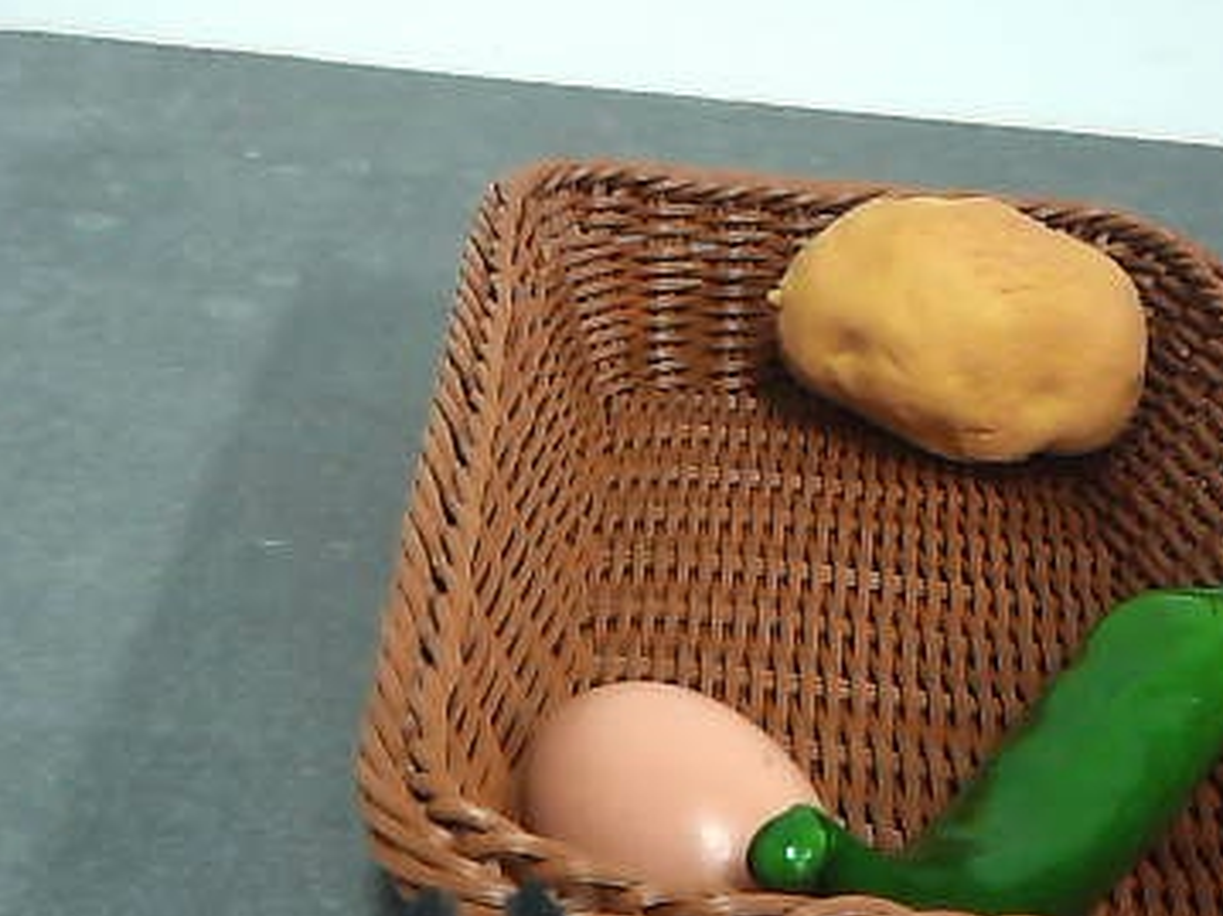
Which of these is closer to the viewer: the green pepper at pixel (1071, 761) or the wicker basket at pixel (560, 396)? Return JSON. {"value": "green pepper"}
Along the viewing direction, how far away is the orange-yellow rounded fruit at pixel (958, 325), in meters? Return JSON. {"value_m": 0.371}
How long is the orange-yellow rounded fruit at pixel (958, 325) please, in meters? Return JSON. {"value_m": 0.092}
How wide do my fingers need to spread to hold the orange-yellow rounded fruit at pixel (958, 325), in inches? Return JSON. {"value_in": 2.5}
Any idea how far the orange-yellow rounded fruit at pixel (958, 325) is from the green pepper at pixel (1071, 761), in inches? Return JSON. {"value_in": 5.3}
